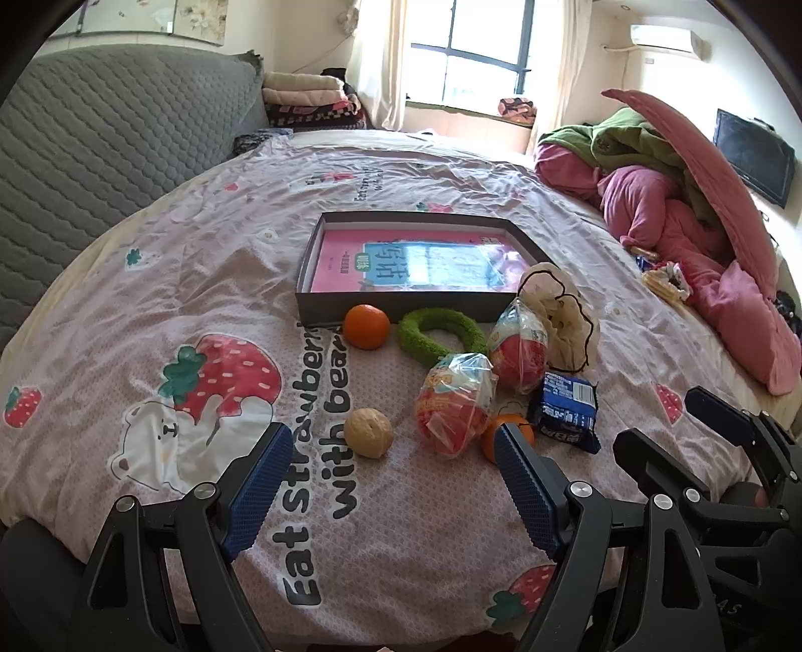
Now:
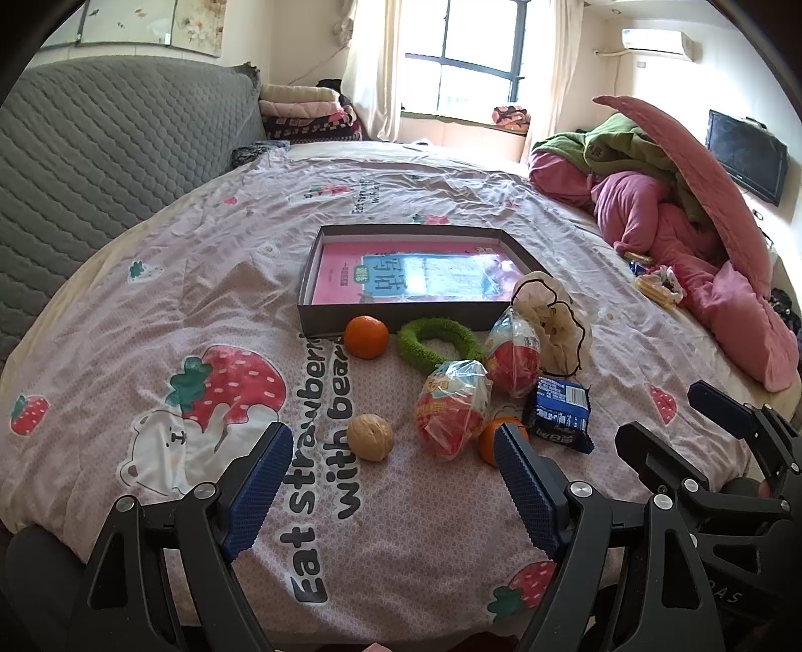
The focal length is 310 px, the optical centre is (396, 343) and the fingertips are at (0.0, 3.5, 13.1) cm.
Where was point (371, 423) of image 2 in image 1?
[369, 418]
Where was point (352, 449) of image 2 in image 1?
[349, 445]
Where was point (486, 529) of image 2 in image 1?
[488, 532]
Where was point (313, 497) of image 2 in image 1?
[307, 495]
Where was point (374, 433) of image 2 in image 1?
[372, 429]
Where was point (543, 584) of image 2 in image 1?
[544, 587]
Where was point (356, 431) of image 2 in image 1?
[354, 426]
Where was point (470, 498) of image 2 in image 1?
[472, 499]
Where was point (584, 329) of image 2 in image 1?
[592, 324]
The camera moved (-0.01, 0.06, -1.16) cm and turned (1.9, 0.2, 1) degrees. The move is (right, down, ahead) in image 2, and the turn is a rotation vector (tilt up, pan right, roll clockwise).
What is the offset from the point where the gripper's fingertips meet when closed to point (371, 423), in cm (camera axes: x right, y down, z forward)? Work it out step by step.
Same point in image 1: (369, 418)
Lens distortion: small
Corrected for the turn = (369, 418) rotated by (-1.9, -0.2, -1) degrees = (369, 429)
Shift in y = 429 - 423 = 6 px, too small to triangulate
Depth ~ 20.6 cm
Right of the camera = (x - centre x) * depth / focal length = (371 - 396) * 20.6 / 310 = -1.7 cm
Down from the camera = (y - centre y) * depth / focal length = (423 - 343) * 20.6 / 310 = 5.3 cm
Offset = (right, down, depth) - fingertips = (-1.7, 5.3, 20.6) - (0.0, 3.5, 13.1) = (-1.7, 1.8, 7.5) cm
Between the fingers? no
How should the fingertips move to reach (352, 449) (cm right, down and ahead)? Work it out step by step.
Same point in image 1: (349, 445)
Lens distortion: small
Corrected for the turn = (349, 445) rotated by (-1.9, -0.2, -1) degrees = (349, 457)
Shift in y = 457 - 449 = 8 px, too small to triangulate
Depth ~ 20.4 cm
Right of the camera ~ -3.1 cm
Down from the camera ~ 7.3 cm
Offset = (right, down, depth) - fingertips = (-3.1, 7.3, 20.4) - (0.0, 3.5, 13.1) = (-3.1, 3.8, 7.3) cm
Between the fingers? no
